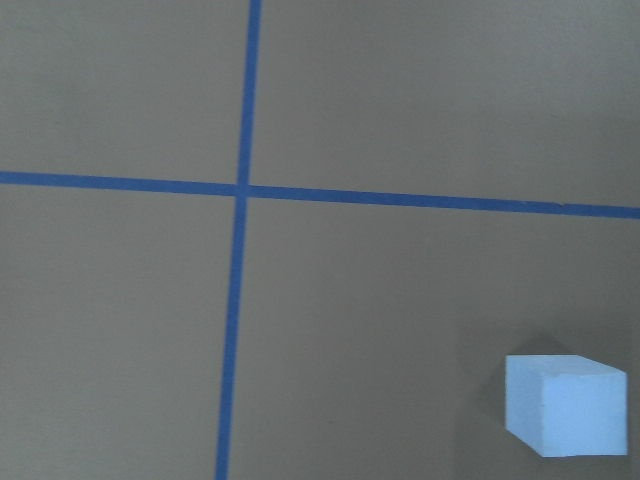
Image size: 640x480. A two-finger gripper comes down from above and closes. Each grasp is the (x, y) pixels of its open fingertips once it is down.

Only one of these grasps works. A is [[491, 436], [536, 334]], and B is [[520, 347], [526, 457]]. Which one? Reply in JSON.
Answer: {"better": "B", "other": "slips"}

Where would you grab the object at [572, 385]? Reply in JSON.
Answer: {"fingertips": [[531, 455], [570, 347]]}

